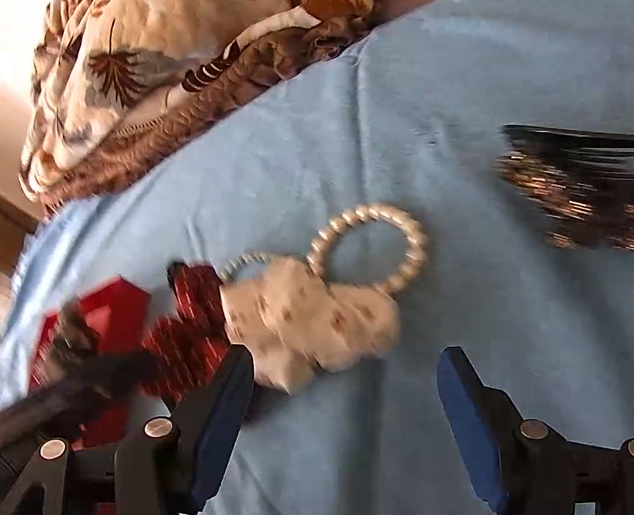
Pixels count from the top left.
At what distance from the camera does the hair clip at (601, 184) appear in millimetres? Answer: approx. 113 millimeters
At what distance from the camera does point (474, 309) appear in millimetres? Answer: approx. 162 millimeters
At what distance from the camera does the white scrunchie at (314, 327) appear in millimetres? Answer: approx. 149 millimeters
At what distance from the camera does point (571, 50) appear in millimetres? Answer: approx. 183 millimeters
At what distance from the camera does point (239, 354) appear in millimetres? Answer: approx. 107 millimeters
